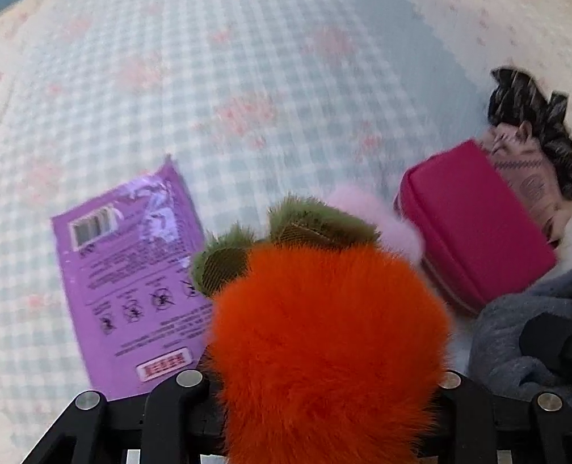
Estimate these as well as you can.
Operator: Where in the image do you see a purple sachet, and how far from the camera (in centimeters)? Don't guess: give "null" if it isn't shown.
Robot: [130, 276], 17.9 cm
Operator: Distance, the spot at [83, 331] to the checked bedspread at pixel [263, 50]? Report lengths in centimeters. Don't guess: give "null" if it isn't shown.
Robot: Looks like 22.7 cm.
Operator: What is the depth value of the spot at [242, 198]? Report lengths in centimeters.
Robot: Around 19.5 cm.
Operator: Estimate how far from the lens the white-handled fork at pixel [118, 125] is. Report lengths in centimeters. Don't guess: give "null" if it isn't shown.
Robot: null
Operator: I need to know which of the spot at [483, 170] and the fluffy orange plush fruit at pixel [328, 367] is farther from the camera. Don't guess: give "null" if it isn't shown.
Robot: The spot at [483, 170] is deeper.
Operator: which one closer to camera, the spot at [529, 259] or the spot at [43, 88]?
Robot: That's the spot at [529, 259].
